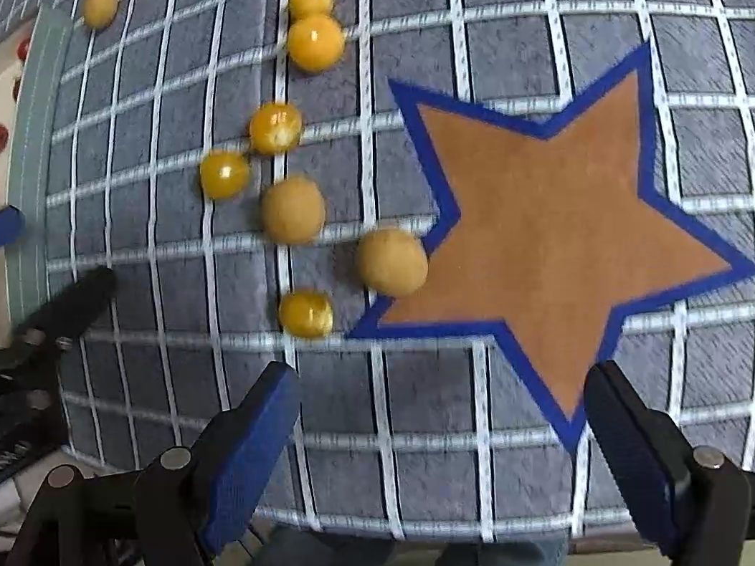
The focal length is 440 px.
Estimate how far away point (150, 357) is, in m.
0.187
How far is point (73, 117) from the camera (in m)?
0.197
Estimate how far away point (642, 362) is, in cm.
15.2
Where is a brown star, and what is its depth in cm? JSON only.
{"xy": [551, 230], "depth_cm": 15.8}
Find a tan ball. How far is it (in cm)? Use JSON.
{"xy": [392, 261], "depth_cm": 14.9}
